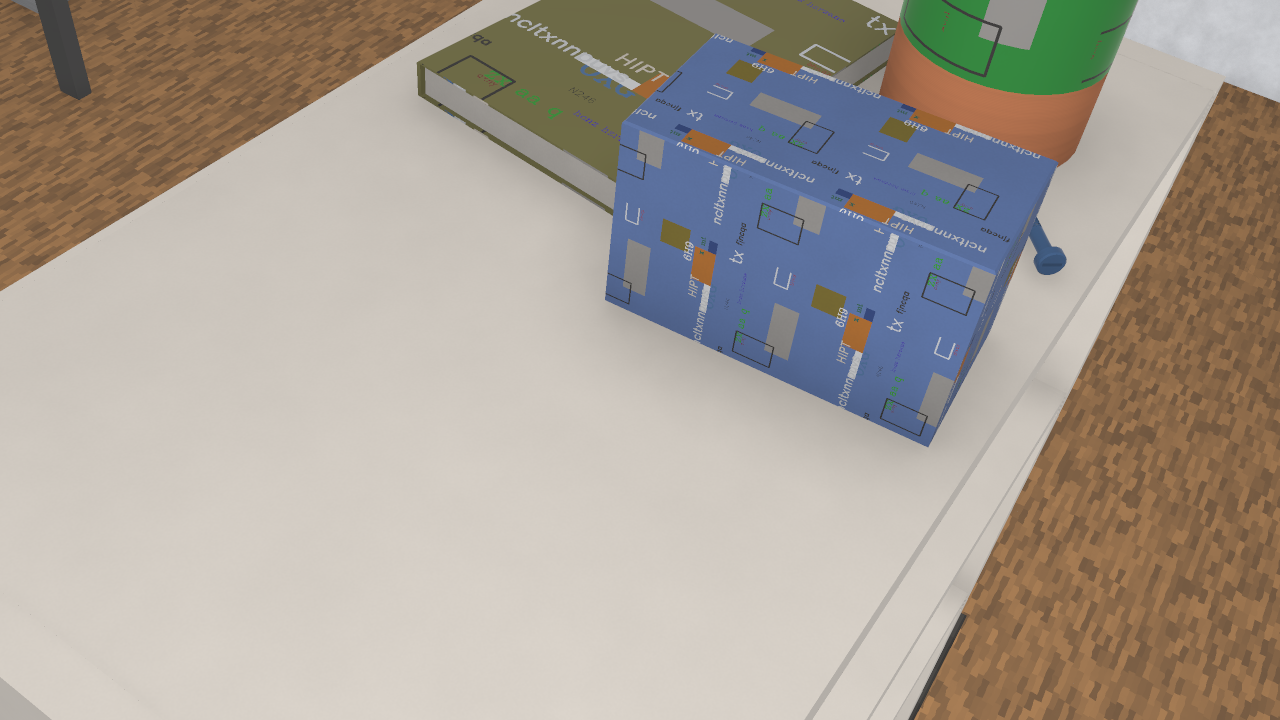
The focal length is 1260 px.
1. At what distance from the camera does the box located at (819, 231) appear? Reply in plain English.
The camera is 37.8 cm from the box located at (819, 231).
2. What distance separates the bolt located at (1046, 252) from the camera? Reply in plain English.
The depth is 47.0 cm.
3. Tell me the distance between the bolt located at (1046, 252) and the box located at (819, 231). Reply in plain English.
Looks like 13.5 cm.
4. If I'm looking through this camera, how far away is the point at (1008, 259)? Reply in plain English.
It's roughly 37.6 cm from the lens.
